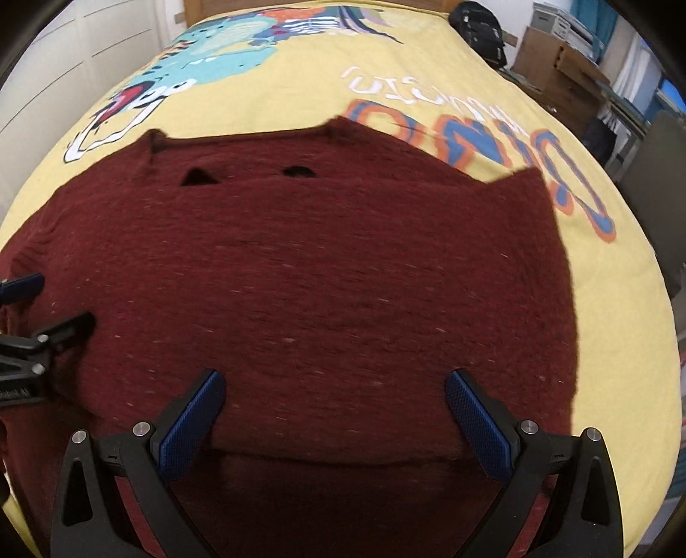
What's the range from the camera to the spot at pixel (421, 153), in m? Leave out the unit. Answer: 0.164
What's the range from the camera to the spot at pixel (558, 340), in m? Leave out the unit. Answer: 0.101
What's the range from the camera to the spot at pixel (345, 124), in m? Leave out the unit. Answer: 0.168
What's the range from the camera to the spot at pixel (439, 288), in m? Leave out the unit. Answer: 0.119
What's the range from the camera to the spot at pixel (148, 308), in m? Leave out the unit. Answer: 0.113
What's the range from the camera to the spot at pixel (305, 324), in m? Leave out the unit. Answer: 0.112
